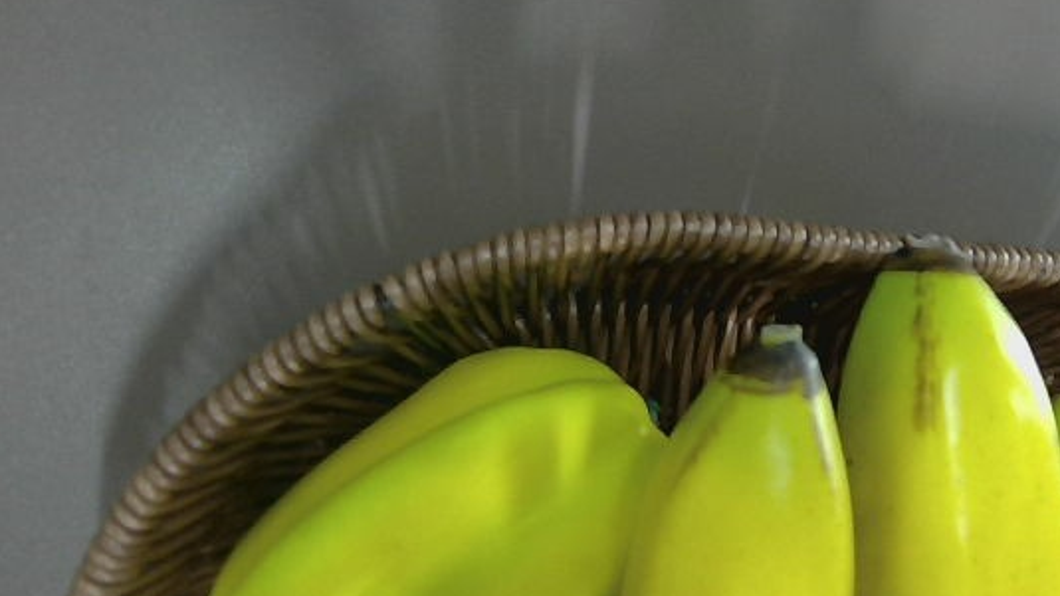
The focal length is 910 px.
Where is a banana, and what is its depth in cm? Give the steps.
Position in the image: (740, 555)
Edge pixels: (648, 490), (847, 490)
Apparent size = 847 − 648 = 199 px
Physical size ≈ 3.1 cm
Depth = focal length × physical size ÷ apparent size = 910 × 3.1 ÷ 199 = 14.2 cm
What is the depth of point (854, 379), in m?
0.168
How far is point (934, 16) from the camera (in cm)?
22.1
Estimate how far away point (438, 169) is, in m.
0.201
